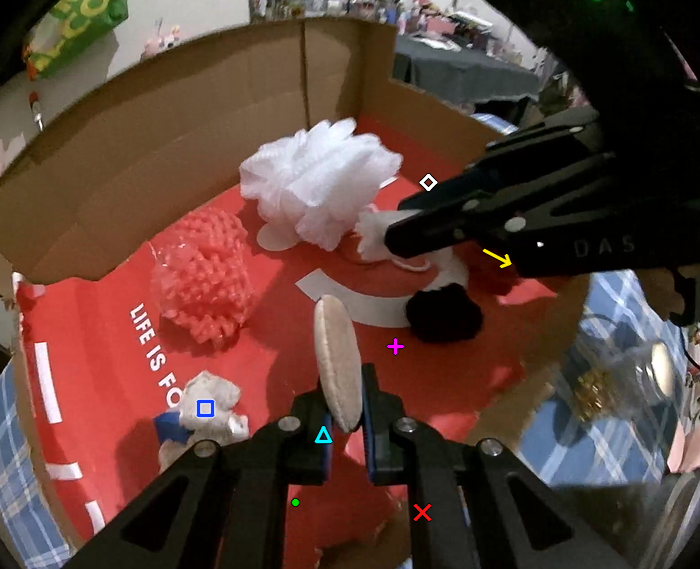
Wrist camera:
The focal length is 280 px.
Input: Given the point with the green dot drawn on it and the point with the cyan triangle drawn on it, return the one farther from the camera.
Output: The point with the green dot drawn on it
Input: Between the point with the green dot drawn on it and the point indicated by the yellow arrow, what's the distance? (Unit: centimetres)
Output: 18.9 centimeters
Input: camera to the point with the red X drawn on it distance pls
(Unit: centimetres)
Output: 4.4 centimeters
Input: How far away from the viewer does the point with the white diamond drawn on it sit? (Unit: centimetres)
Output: 23.1 centimeters
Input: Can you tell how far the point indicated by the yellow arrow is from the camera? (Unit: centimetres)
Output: 16.1 centimeters
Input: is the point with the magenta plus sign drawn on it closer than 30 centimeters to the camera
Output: Yep
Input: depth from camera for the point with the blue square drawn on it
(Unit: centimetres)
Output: 9.7 centimeters
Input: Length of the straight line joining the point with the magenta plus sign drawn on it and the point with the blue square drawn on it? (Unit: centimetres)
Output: 10.6 centimeters
